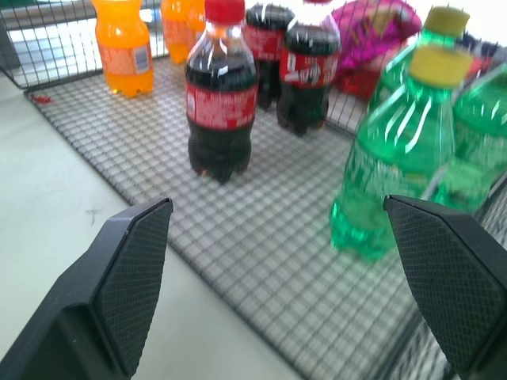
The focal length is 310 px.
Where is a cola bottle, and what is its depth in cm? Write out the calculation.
Pixel: (222, 104)
Opposite edges: (185, 91), (257, 91)
Apparent size = 257 - 185 = 72 px
Real size ≈ 6.2 cm
Distance = focal length × real size / apparent size = 310 × 6.2 / 72 = 26.7 cm
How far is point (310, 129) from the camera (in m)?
0.403
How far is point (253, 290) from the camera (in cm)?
23.4
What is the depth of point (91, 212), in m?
0.274
